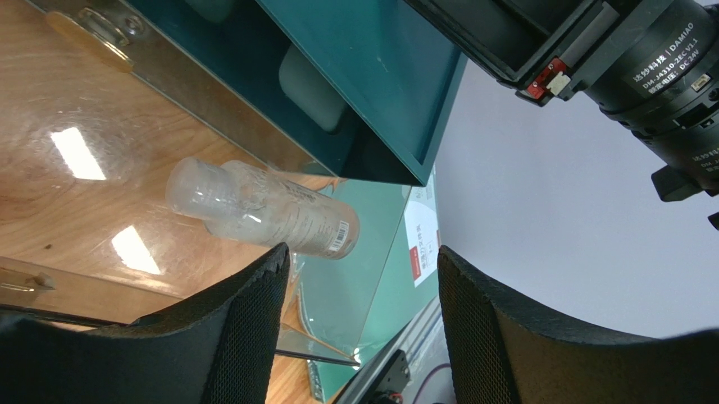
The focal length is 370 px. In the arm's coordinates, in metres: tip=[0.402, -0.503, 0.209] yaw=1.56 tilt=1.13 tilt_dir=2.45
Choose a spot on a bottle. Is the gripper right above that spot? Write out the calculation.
Bottle: pixel (258, 209)
Spot straight below the gripper: (260, 233)
Offset right in the picture ≈ -0.002 m
Offset up in the picture ≈ 0.013 m
Picture right, in the arm's axes = (cos(yaw), sin(yaw)) = (cos(1.56), sin(1.56)) = (0.011, 1.000)
Picture up, in the arm's axes = (-sin(yaw), cos(yaw)) = (-1.000, 0.011)
Move = offset right × picture right + offset up × picture up = -0.002 × (0.011, 1.000) + 0.013 × (-1.000, 0.011) = (-0.013, -0.002) m
Target = tip + move = (0.402, -0.503) + (-0.013, -0.002) = (0.389, -0.505) m
Length of the move = √((-0.013)² + (-0.002)²) = 0.013 m
Lined up (within 0.02 m)? 0.013 < 0.02, so yes
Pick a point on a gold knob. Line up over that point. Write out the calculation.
Gold knob: pixel (93, 37)
Spot straight below the gripper: (260, 233)
Offset right in the picture ≈ -0.049 m
Offset up in the picture ≈ 0.100 m
Picture right, in the arm's axes = (cos(yaw), sin(yaw)) = (cos(1.56), sin(1.56)) = (0.011, 1.000)
Picture up, in the arm's axes = (-sin(yaw), cos(yaw)) = (-1.000, 0.011)
Move = offset right × picture right + offset up × picture up = -0.049 × (0.011, 1.000) + 0.100 × (-1.000, 0.011) = (-0.101, -0.048) m
Target = tip + move = (0.402, -0.503) + (-0.101, -0.048) = (0.301, -0.551) m
Length of the move = √((-0.101)² + (-0.048)²) = 0.112 m
Lined up to begin with (within 0.02 m)? 0.112 ≥ 0.02, so no
